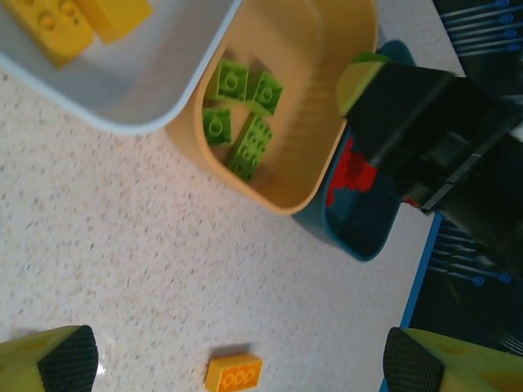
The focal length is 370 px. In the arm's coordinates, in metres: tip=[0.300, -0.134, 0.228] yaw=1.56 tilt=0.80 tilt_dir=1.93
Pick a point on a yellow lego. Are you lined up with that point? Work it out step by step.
Yellow lego: at (41, 6)
Where the gripper would land if it went straight down: (19, 212)
Gap right in the picture ≈ 0.020 m
Gap up in the picture ≈ 0.126 m
Picture right, in the arm's axes = (cos(yaw), sin(yaw)) = (cos(1.56), sin(1.56)) = (0.011, 1.000)
Picture up, in the arm's axes = (-sin(yaw), cos(yaw)) = (-1.000, 0.011)
Move = gap right × picture right + gap up × picture up = 0.020 × (0.011, 1.000) + 0.126 × (-1.000, 0.011) = (-0.126, 0.021) m
Target = tip + move = (0.300, -0.134) + (-0.126, 0.021) = (0.174, -0.113) m
Length of the move = √((-0.126)² + 0.021²) = 0.128 m
Lined up (within 0.02 m)? 0.128 ≥ 0.02, so no
